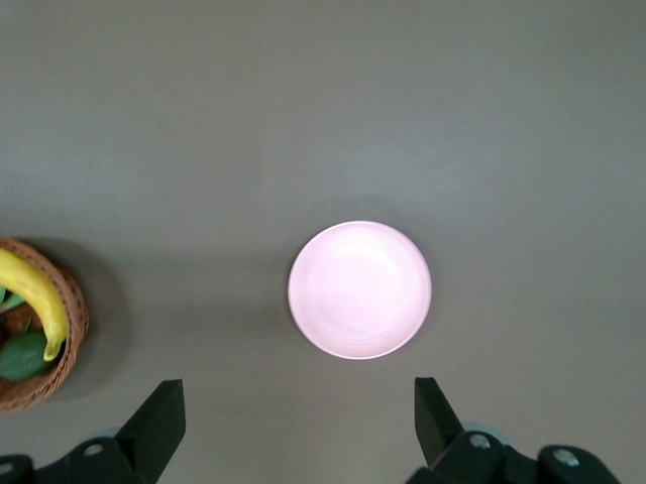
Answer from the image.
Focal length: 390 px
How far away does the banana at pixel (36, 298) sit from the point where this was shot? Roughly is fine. Close to 51 cm.
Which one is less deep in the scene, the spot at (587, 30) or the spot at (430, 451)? The spot at (430, 451) is nearer.
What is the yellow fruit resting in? A brown wicker basket
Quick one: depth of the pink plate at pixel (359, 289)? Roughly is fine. 57 cm from the camera.
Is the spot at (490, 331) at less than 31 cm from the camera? Nope.
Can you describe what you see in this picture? A pale pink plate sits on a plain grey surface, with a wicker basket holding a banana and some green items at the left edge and two dark gripper fingers at the bottom.
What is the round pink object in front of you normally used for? It is a plate, normally used for holding or serving food.
